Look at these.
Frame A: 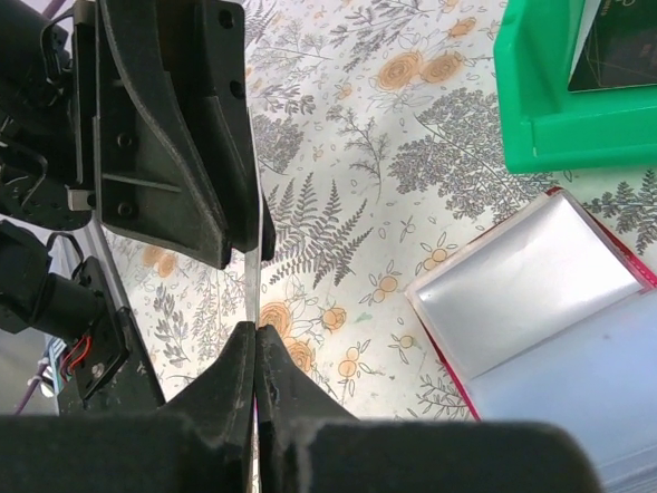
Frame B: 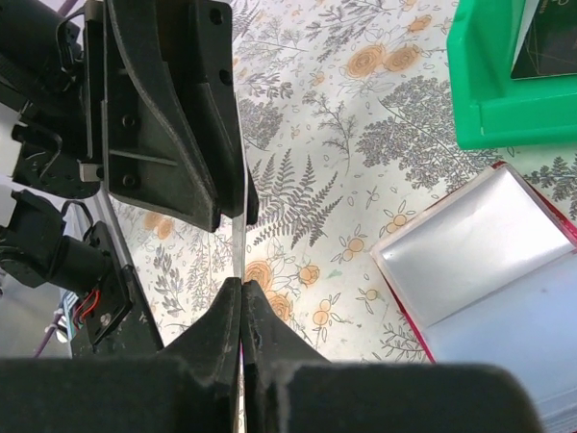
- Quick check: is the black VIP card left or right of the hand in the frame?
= right
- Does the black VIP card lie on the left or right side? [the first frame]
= right
